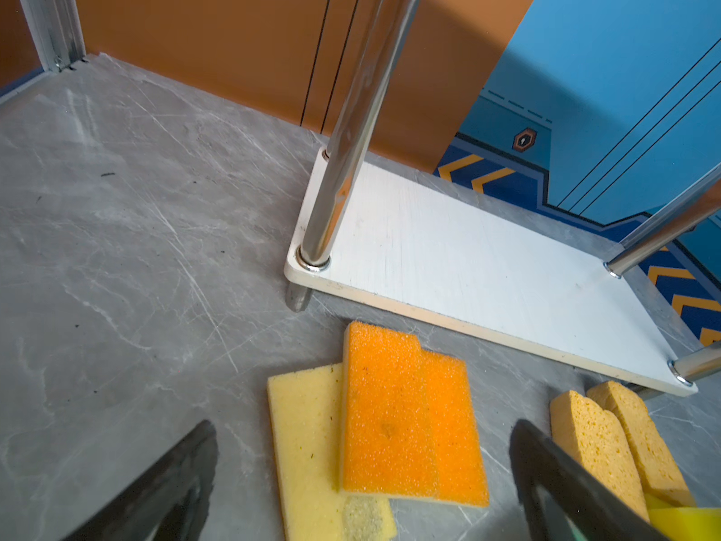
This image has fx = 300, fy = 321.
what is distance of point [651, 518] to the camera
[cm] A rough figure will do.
It's 27 cm away.
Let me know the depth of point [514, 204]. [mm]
690 mm from the camera.
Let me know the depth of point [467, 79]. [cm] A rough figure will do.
I'd say 50 cm.
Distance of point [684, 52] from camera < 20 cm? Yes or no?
No.
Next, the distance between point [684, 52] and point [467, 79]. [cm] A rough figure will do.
Somewhere around 36 cm.
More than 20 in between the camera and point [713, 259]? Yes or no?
Yes.
